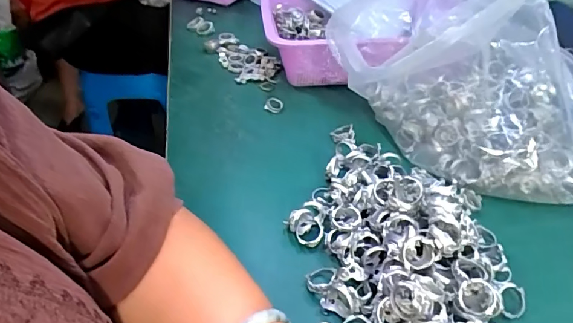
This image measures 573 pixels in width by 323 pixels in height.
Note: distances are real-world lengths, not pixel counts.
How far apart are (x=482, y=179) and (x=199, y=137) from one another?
1.031 feet

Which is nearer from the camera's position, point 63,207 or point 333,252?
point 63,207

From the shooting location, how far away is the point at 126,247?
26.1 cm

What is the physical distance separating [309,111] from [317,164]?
8.6cm

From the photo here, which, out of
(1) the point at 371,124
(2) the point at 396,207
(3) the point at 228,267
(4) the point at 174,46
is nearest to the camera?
(3) the point at 228,267

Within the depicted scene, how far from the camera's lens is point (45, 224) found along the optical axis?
0.215 m

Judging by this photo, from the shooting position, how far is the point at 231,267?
0.948 ft

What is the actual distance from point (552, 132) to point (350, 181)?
0.750ft

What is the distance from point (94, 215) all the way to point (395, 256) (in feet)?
0.705

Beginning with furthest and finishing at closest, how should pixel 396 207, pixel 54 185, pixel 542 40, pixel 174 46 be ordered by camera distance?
pixel 174 46 → pixel 542 40 → pixel 396 207 → pixel 54 185

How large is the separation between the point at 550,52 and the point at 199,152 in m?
0.384

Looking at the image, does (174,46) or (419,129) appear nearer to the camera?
(419,129)

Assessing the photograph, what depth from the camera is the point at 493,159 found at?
0.416 meters

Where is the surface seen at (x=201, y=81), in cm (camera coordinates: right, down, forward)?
(-11.8, -11.1, 58.4)

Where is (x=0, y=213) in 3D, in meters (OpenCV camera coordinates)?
(-0.136, 0.025, 0.200)

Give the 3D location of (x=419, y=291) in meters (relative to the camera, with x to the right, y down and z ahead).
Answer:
(0.090, 0.087, 0.284)

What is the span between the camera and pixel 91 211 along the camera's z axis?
24.5 centimetres

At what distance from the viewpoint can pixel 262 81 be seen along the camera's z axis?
587 millimetres

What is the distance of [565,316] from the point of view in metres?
0.338

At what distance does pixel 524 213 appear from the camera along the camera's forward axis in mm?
414

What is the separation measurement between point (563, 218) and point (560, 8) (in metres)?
0.415

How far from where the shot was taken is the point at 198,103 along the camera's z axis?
53.9 cm

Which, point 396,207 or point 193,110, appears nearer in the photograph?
point 396,207
